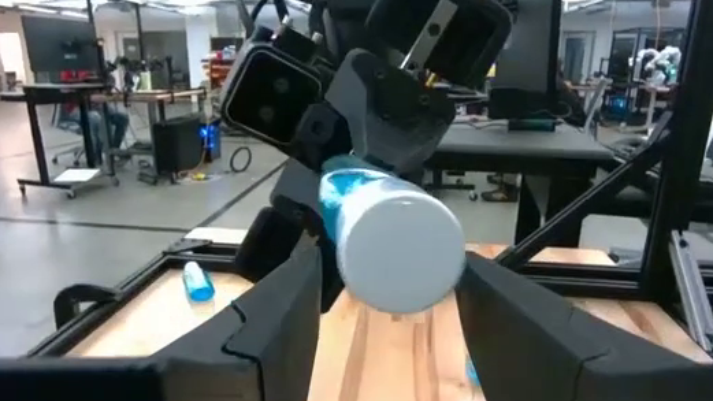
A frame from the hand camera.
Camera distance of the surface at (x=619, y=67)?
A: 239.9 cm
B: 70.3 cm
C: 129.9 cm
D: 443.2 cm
D: 443.2 cm
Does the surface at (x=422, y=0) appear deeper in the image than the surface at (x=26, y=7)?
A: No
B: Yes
A: No
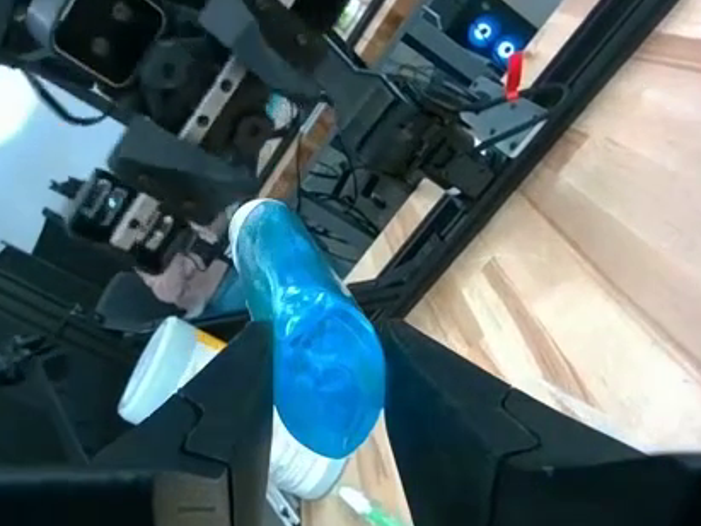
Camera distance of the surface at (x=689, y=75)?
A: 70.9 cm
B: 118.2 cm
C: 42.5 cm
C: 42.5 cm
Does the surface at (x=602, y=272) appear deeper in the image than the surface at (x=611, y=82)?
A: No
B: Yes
A: No
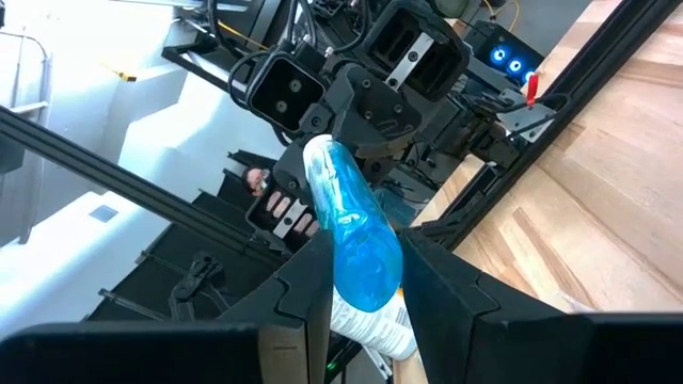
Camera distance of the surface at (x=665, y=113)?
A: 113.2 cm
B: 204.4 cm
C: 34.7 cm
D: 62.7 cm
C: 34.7 cm
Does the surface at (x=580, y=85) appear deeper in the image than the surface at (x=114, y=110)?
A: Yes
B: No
B: No
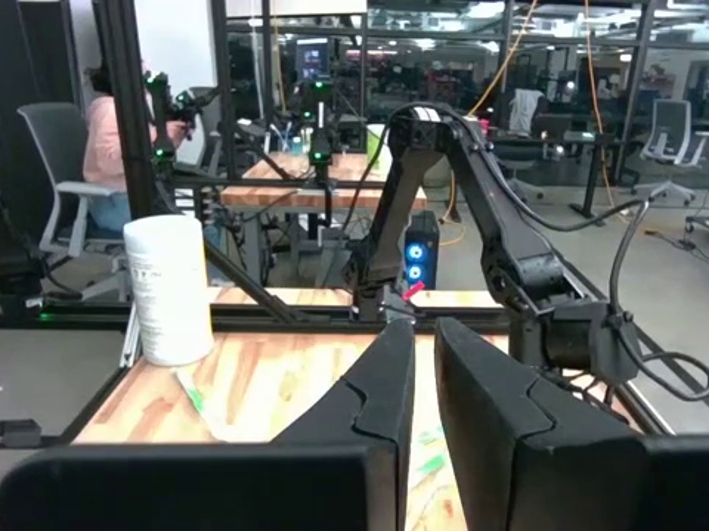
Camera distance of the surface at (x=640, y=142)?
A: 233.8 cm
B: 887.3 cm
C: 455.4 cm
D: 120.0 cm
C: 455.4 cm
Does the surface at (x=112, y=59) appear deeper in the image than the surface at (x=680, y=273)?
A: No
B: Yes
A: No
